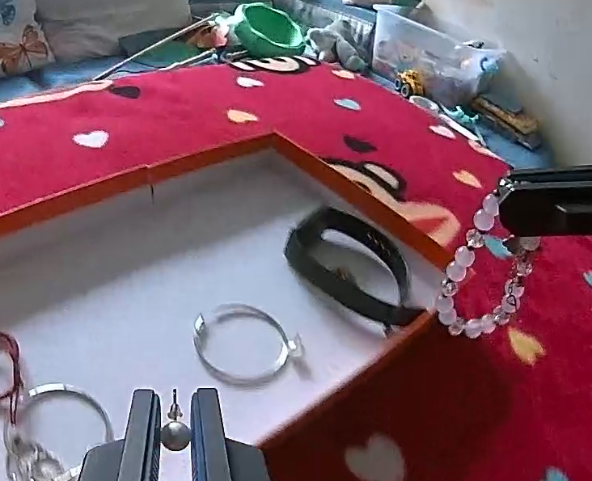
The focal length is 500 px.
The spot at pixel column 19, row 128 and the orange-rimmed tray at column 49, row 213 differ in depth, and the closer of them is the orange-rimmed tray at column 49, row 213.
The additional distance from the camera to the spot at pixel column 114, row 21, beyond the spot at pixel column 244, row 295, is 125 centimetres.
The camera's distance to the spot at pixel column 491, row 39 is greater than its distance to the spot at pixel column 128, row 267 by 137 centimetres.
